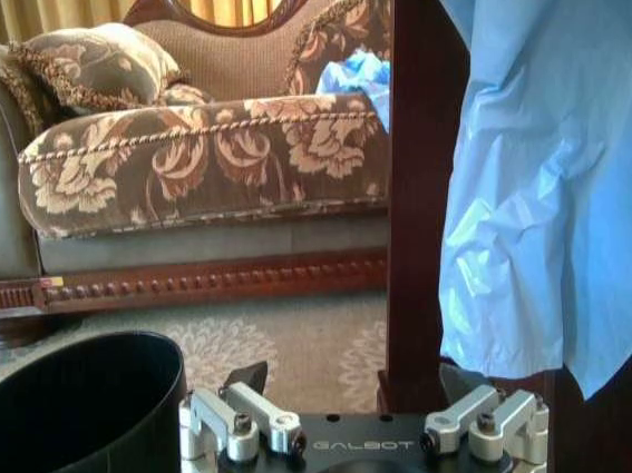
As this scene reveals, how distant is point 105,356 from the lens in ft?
1.703

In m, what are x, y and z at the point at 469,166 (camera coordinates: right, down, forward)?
(0.124, -0.042, 0.286)

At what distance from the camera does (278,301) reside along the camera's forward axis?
3.818 feet

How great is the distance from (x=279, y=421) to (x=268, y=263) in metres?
0.900

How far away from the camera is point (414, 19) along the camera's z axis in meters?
0.573

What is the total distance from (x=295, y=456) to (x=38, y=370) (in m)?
0.495

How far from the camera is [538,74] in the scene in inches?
9.99

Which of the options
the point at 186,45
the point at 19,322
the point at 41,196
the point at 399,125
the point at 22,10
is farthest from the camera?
the point at 22,10

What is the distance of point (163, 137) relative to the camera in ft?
2.928

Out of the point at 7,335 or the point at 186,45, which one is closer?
the point at 7,335

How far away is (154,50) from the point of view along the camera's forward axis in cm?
143.9

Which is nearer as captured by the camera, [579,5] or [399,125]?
[579,5]

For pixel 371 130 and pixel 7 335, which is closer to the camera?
pixel 371 130

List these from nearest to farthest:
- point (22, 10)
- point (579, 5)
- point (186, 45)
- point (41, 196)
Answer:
1. point (579, 5)
2. point (41, 196)
3. point (186, 45)
4. point (22, 10)

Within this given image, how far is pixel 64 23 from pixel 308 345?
7.493 ft

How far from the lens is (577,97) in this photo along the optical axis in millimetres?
252

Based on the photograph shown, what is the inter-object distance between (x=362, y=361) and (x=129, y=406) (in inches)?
20.97

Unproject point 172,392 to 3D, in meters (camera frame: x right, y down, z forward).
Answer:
(-0.159, 0.130, 0.404)

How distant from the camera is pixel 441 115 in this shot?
59.4cm

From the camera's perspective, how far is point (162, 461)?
15.34 inches

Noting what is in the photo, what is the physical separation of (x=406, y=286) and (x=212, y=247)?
572 millimetres

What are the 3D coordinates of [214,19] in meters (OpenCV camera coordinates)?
(-0.634, -1.023, 2.339)

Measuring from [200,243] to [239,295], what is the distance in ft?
0.501
